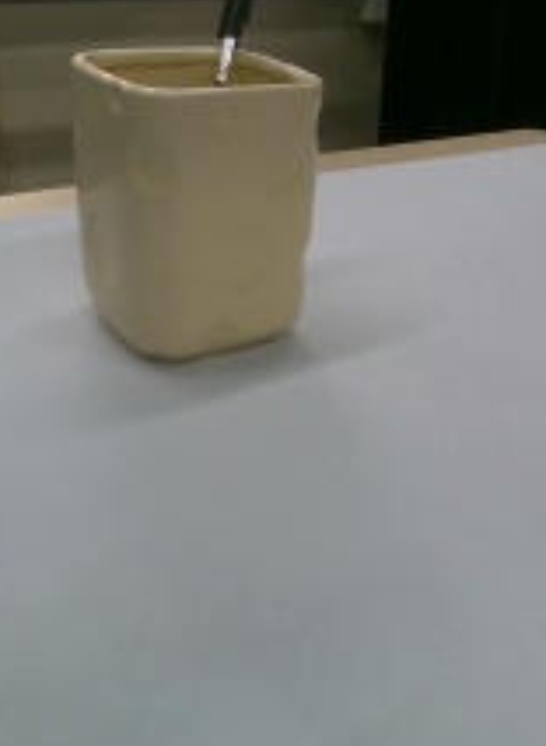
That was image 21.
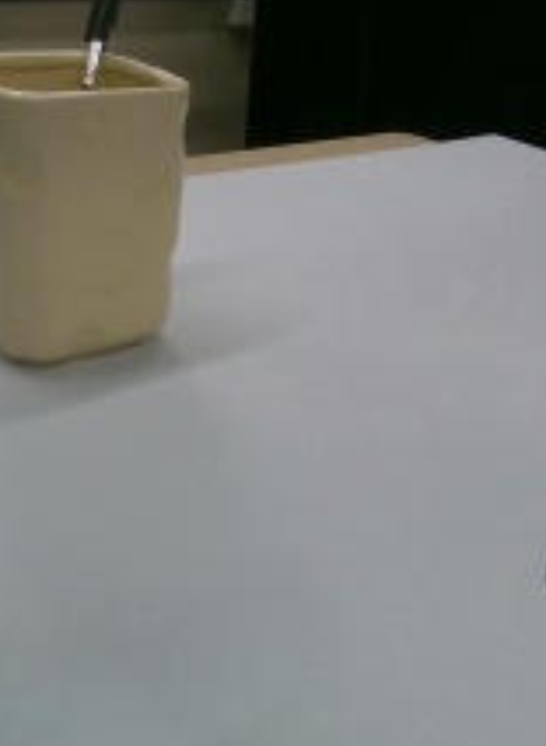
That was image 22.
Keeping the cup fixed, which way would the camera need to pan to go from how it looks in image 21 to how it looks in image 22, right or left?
right
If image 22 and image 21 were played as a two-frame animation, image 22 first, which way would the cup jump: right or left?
right
